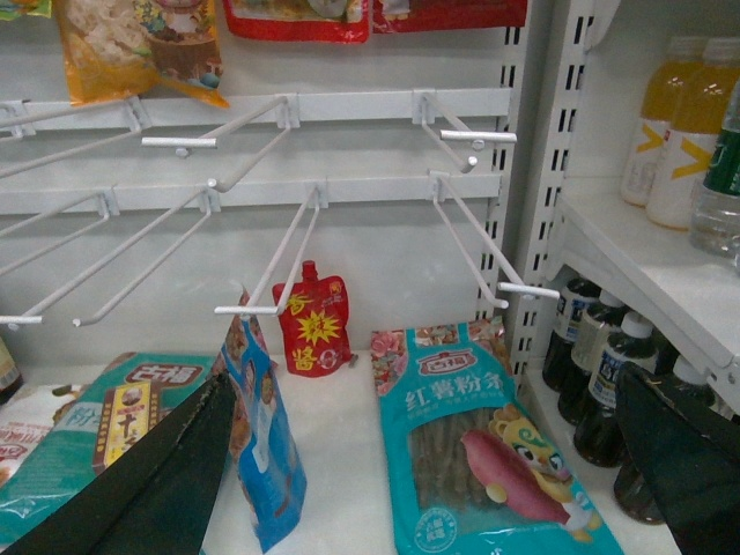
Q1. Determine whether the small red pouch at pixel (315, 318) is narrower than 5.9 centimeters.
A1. No

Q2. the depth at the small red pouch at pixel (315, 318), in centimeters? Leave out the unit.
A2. 63.3

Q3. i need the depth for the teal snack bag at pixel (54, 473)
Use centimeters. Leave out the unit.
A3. 45.5

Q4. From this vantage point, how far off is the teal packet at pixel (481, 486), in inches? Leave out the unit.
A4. 18.0

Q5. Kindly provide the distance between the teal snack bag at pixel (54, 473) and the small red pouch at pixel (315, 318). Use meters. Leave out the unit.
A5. 0.323

